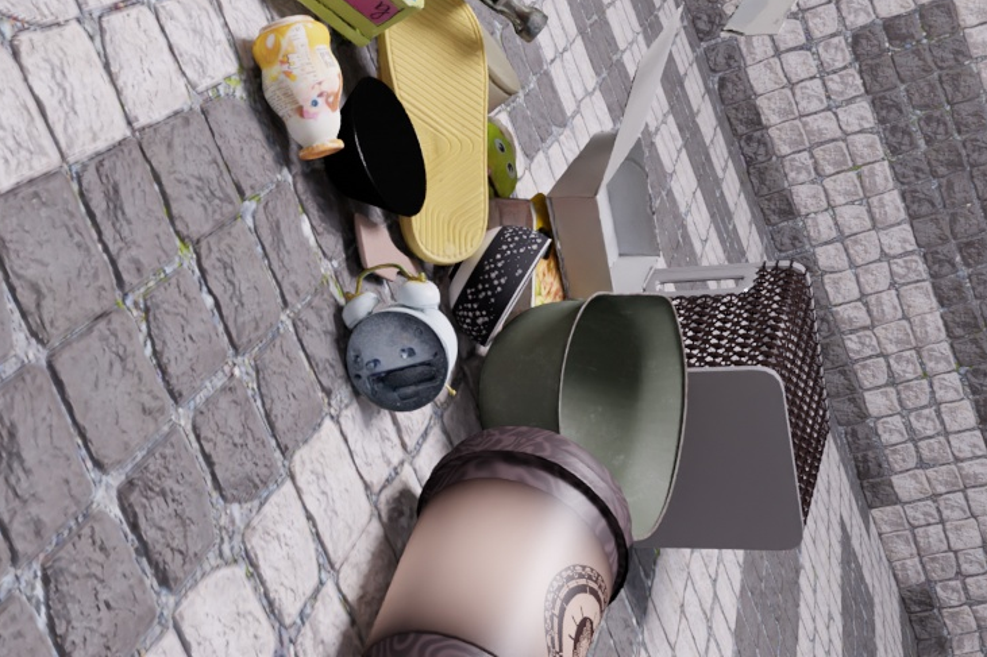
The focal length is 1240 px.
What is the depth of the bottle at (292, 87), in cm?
97.3
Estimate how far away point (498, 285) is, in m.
1.144
